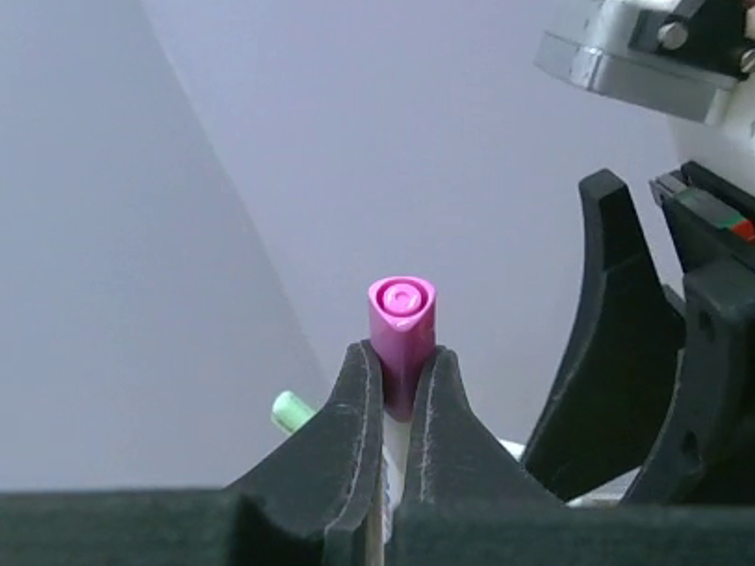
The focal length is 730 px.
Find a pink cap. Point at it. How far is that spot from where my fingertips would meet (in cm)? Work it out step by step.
Where the fingertips would meet: at (409, 366), depth: about 14.9 cm
Pink cap: at (401, 301), depth: about 13.0 cm
Ahead = object depth - fingertip depth = 13.0 - 14.9 = -1.9 cm
Right of the fingertips: about -0.1 cm
Down from the fingertips: about -1.4 cm
Total distance = sqrt(ahead^2 + right^2 + down^2) = sqrt((-1.9)^2 + (-0.1)^2 + (-1.4)^2) = 2.4 cm
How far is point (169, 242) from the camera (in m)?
0.59
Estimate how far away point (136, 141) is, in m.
0.57
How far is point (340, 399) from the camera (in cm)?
11.3
